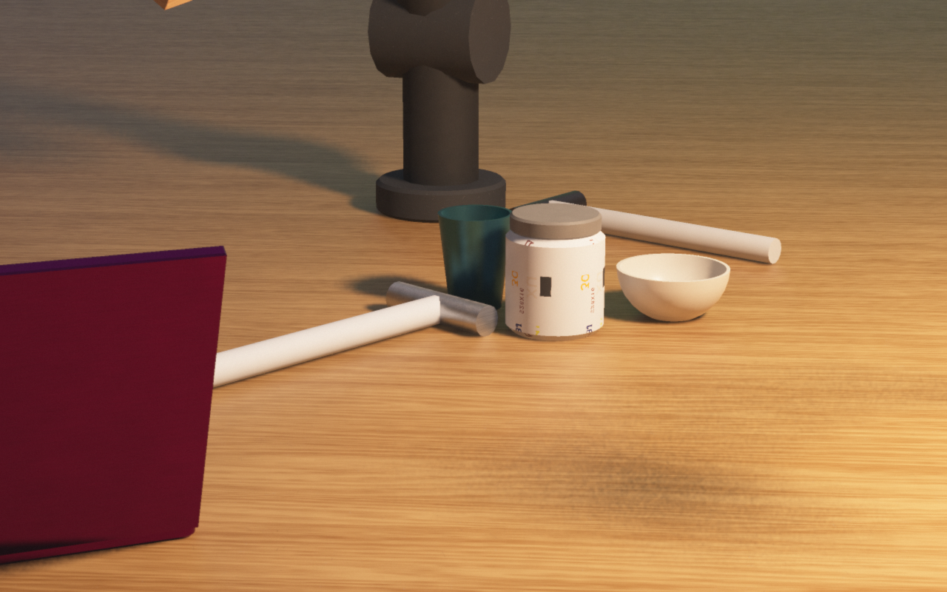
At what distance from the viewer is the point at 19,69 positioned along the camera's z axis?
2.981 m

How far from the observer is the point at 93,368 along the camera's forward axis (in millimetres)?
958

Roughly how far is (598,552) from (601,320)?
0.457m

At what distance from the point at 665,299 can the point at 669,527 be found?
1.420 feet

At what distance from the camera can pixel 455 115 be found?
74.48 inches

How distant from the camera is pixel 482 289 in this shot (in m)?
1.551

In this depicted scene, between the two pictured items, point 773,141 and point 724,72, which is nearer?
point 773,141

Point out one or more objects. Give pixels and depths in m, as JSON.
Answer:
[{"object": "hammer", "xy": [678, 232], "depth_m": 1.774}]

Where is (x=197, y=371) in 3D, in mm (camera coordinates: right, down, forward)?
(-153, 42, 986)

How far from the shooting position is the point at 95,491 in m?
1.026

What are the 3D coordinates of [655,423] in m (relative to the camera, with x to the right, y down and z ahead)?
(0.131, 0.092, 1.281)

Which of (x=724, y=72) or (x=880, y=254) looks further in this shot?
(x=724, y=72)

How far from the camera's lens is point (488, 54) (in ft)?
6.181

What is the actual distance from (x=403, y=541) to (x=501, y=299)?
525 mm

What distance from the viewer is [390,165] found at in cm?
219.6

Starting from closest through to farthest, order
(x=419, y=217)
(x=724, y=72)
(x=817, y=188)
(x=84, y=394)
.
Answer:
1. (x=84, y=394)
2. (x=419, y=217)
3. (x=817, y=188)
4. (x=724, y=72)

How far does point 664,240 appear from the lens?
70.33 inches

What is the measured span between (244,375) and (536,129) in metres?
1.145
